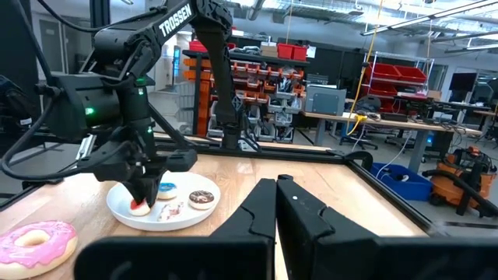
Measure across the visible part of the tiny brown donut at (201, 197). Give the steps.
True size ≈ 4.4 cm
Opposite edges: (189, 200), (214, 200)
Size in pixels = 214 − 189 = 25 px
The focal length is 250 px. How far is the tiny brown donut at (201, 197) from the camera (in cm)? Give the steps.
Distance = focal length × true size ÷ size in pixels = 250 × 4.4 ÷ 25 = 44.0 cm
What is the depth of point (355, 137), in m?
3.404
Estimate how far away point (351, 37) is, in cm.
488.1
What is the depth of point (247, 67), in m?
2.298
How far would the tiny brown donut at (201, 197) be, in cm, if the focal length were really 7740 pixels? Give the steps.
Distance = focal length × true size ÷ size in pixels = 7740 × 4.4 ÷ 25 = 1362.2 cm
